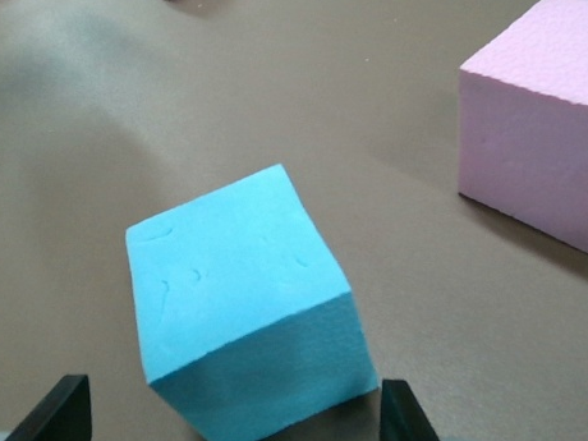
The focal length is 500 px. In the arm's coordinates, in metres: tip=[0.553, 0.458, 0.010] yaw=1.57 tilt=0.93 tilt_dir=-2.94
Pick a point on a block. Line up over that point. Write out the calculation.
Block: at (253, 344)
Spot straight below the gripper: (240, 389)
Error right in the picture: about 0.015 m
Error up in the picture: about -0.005 m, ignoring height (the point only appears above the landing spot because of the viewpoint)
Picture right, in the arm's axes = (cos(yaw), sin(yaw)) = (cos(1.57), sin(1.57)) = (0.001, 1.000)
Picture up, in the arm's axes = (-sin(yaw), cos(yaw)) = (-1.000, 0.001)
Move = error right * picture right + error up * picture up = 0.015 * (0.001, 1.000) + (-0.005) * (-1.000, 0.001) = (0.005, 0.015) m
Target = tip + move = (0.553, 0.458) + (0.005, 0.015) = (0.558, 0.473) m
Distance to move = sqrt(0.005^2 + 0.015^2) = 0.016 m
Lined up before moving (within 0.02 m)? 0.016 < 0.02, so yes
